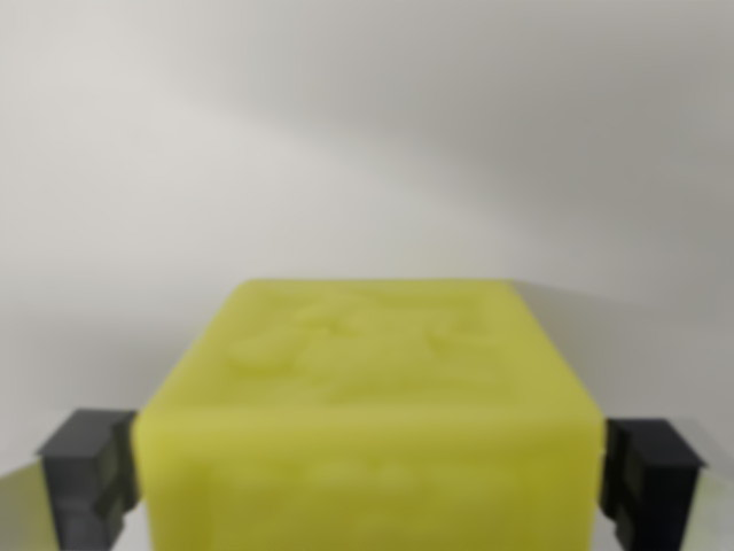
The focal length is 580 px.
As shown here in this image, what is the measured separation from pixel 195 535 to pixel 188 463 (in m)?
0.010

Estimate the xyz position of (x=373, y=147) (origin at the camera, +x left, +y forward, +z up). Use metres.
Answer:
(0.000, 0.106, 0.024)

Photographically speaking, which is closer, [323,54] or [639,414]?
[323,54]

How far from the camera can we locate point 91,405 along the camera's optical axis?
0.120 m

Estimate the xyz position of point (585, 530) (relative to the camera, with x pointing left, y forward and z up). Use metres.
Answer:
(-0.026, 0.073, -0.032)

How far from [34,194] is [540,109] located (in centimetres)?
9.3

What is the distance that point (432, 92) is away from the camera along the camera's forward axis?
0.339 ft

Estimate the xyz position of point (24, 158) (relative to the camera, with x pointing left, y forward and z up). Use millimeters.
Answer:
(63, 106, 21)

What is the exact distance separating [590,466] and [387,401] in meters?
0.026

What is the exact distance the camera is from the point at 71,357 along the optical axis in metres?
0.117

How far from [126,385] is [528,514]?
8.4 cm

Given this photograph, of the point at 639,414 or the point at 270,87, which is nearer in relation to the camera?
the point at 270,87

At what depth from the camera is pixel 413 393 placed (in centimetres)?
7.4

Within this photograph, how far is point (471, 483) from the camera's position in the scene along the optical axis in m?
0.070

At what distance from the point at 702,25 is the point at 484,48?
0.038 metres

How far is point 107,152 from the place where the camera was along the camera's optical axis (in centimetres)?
10.5

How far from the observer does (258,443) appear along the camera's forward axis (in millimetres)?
68

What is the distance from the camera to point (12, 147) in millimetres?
105

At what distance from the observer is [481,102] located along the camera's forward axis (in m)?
0.104

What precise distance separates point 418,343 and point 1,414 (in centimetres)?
9.2
